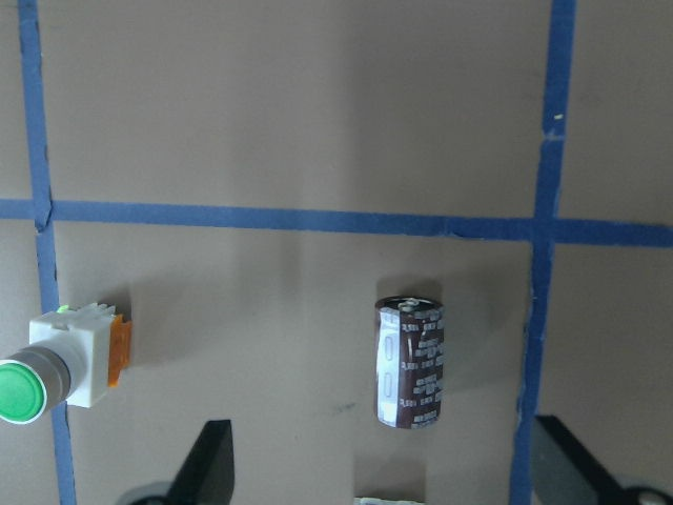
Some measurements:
* **wrist-cam end effector alignment to the capacitor seen at (410, 321):** 2 cm right / 3 cm up
* **the capacitor seen at (410, 321) approach depth from the fingertips:** 4 cm
